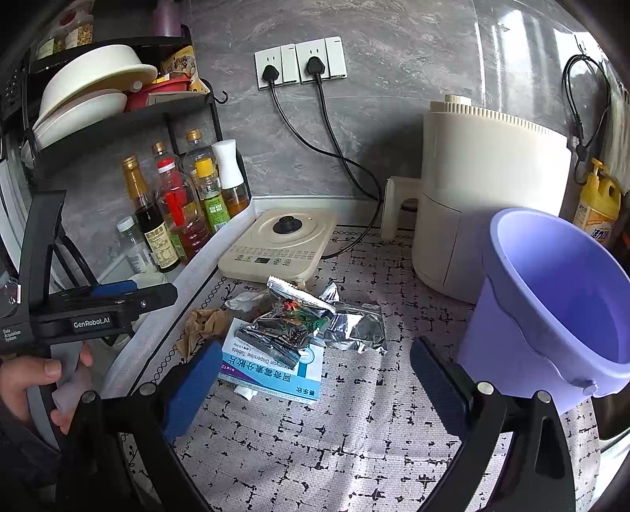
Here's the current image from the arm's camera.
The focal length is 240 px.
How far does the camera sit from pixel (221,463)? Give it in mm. ~171 mm
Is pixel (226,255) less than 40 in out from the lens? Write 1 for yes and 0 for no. 1
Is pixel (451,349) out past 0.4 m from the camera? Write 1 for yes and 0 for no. 0
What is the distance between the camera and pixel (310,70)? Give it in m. ~0.321 m
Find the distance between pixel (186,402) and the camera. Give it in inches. ~2.8 in
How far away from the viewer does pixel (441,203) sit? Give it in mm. ~243 mm
